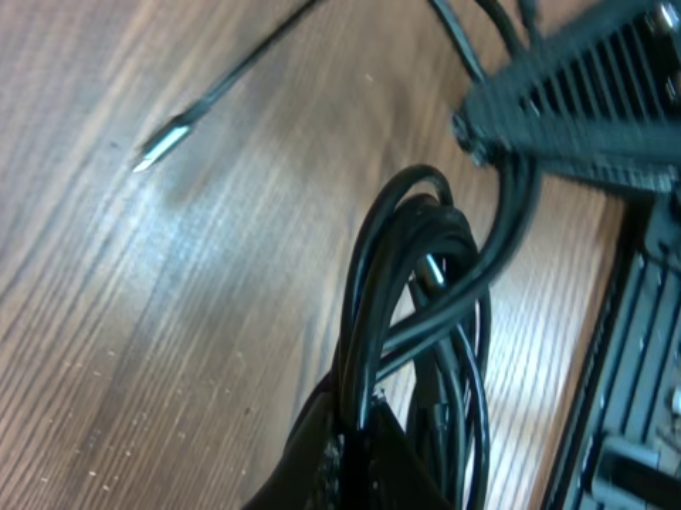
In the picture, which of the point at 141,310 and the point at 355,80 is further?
the point at 355,80

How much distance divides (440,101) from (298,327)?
0.597 feet

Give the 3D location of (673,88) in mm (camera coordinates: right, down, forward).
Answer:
(97, -49, 130)

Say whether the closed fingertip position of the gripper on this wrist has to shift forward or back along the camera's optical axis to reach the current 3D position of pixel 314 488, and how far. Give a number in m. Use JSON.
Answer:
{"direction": "back", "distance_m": 0.036}

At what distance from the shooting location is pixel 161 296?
0.880ft

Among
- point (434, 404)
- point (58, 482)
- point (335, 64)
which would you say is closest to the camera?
point (434, 404)

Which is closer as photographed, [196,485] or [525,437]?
[196,485]

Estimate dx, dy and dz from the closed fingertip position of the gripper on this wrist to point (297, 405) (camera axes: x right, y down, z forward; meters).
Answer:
(-0.029, 0.058, 0.187)

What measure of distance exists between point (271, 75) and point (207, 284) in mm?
135

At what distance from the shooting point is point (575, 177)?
14.8cm

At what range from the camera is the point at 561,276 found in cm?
33.2

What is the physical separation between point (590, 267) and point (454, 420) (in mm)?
264

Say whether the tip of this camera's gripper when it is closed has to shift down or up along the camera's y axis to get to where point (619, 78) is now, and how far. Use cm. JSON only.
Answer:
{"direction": "up", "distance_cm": 8.6}

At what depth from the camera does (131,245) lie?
0.266m

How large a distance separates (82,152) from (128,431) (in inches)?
6.23

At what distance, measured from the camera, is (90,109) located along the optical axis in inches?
10.46

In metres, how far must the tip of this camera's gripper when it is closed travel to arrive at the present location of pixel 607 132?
0.108

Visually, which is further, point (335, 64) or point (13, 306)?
point (335, 64)

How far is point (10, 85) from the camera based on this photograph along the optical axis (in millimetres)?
257

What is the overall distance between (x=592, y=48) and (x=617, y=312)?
0.252 meters

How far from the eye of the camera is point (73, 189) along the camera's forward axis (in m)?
0.261

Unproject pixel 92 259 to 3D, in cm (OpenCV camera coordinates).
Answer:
(-13.7, 0.3, 26.1)

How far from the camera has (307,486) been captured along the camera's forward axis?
59 millimetres

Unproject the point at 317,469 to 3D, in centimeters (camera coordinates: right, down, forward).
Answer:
(-0.3, 2.9, 6.3)

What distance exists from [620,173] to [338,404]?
11.8cm

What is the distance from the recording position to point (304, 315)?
11.27 inches

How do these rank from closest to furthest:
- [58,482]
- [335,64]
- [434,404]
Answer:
1. [434,404]
2. [58,482]
3. [335,64]
